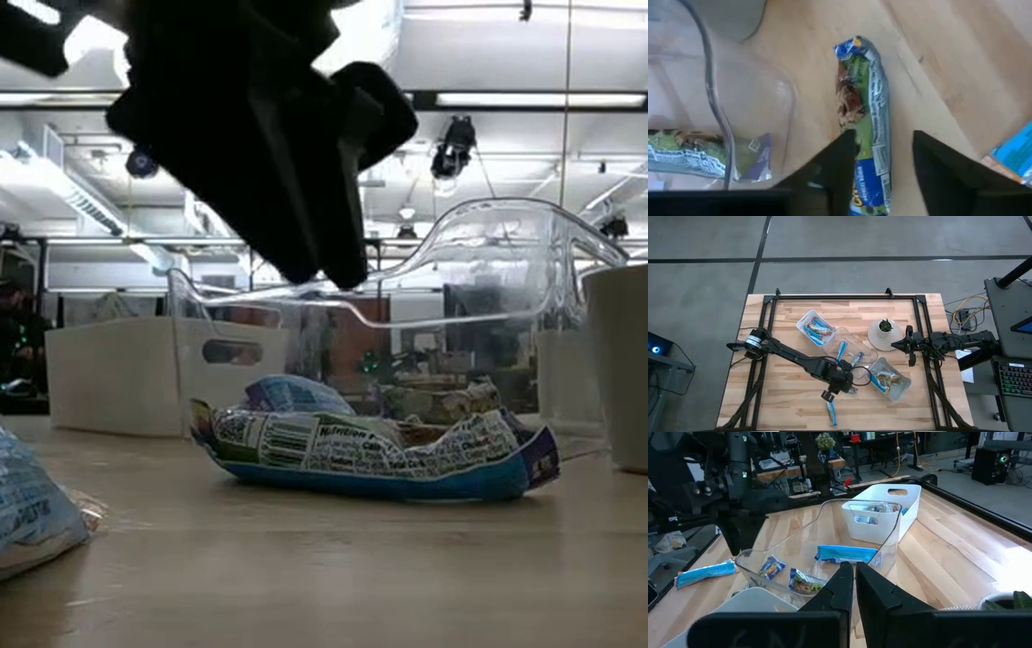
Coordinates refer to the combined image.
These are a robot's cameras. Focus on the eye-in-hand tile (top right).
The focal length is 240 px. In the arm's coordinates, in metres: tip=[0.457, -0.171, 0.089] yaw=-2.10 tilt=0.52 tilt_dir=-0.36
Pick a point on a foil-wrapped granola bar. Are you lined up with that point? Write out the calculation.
Foil-wrapped granola bar: at (868, 137)
Where the gripper would land: (885, 139)
Error right in the picture ≈ -0.011 m
Error up in the picture ≈ 0.001 m
Picture right, in the arm's axes = (cos(yaw), sin(yaw)) = (cos(-2.10), sin(-2.10)) = (-0.505, -0.863)
Picture up, in the arm's axes = (-sin(yaw), cos(yaw)) = (0.863, -0.505)
Move = error right × picture right + error up × picture up = -0.011 × (-0.505, -0.863) + 0.001 × (0.863, -0.505) = (0.006, 0.009) m
Goal = tip + move = (0.457, -0.171) + (0.006, 0.009) = (0.463, -0.162) m
Length of the move = √(0.006² + 0.009²) = 0.011 m
Lined up (within 0.02 m)? 0.011 < 0.02, so yes
